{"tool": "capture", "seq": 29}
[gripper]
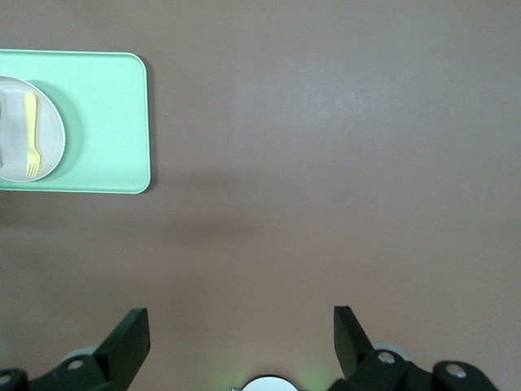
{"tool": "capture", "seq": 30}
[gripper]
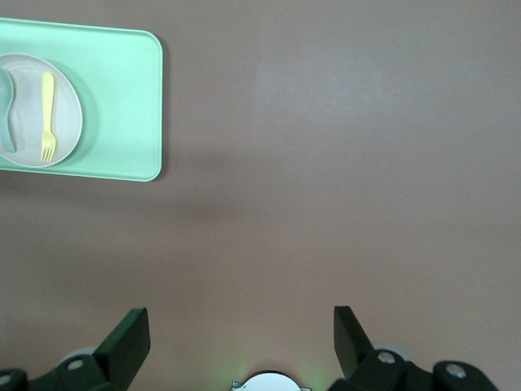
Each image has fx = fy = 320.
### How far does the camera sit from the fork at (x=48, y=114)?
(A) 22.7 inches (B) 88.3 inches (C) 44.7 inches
A

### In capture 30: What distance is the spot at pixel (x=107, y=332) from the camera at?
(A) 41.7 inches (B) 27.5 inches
B

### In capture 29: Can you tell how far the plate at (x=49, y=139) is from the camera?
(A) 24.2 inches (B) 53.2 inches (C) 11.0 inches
A

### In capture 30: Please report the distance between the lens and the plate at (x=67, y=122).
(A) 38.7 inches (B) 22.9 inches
B

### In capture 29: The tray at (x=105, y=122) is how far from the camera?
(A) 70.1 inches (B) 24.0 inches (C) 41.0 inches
B

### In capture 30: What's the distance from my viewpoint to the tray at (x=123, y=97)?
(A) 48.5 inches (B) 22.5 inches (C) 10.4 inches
B

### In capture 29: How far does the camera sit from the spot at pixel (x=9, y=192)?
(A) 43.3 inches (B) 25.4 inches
B

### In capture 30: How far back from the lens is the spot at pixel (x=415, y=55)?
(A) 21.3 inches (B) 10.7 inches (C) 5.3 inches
A

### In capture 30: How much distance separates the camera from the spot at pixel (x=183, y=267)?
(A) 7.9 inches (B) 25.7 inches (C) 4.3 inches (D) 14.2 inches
B

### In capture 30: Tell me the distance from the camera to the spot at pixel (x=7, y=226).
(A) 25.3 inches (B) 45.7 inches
A

